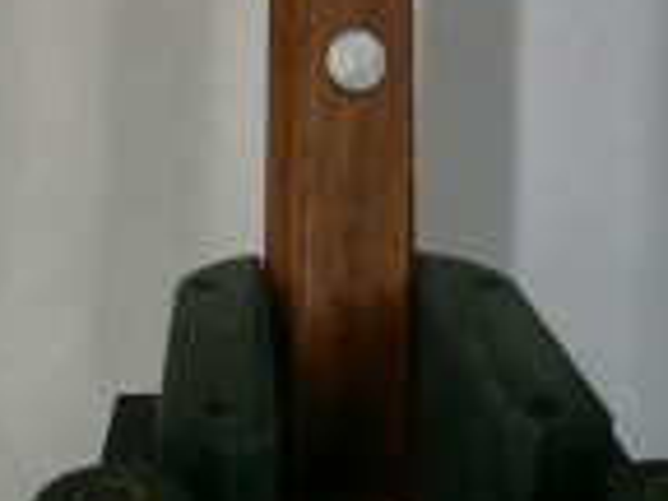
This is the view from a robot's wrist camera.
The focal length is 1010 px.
Tell me how far into the scene pixel <387, 109> sits, measured from the camera.
(A) 5.1 inches (B) 3.4 inches
(B) 3.4 inches
Tell me how far into the scene pixel <6, 150> sits, measured from the camera.
(A) 0.9 inches (B) 3.3 inches (C) 6.3 inches (D) 1.7 inches
(C) 6.3 inches
Tell me how far into the scene pixel <132, 2> sits, measured from the camera.
(A) 1.3 inches (B) 6.3 inches (C) 2.9 inches
(B) 6.3 inches
Tell me how far into the scene pixel <34, 160> sits, measured from the camera.
(A) 3.5 inches (B) 11.3 inches (C) 6.3 inches (D) 20.3 inches
(C) 6.3 inches
Tell me how far into the scene pixel <243, 183> sits, measured from the camera.
(A) 6.2 inches (B) 3.5 inches
(A) 6.2 inches
Tell me how far into the scene pixel <429, 192> sits, measured from the camera.
(A) 3.4 inches (B) 6.2 inches (C) 1.9 inches (D) 11.2 inches
(B) 6.2 inches
I want to know how far pixel <526, 20> is from the camera.
(A) 21.2 inches (B) 11.5 inches (C) 6.2 inches
(C) 6.2 inches
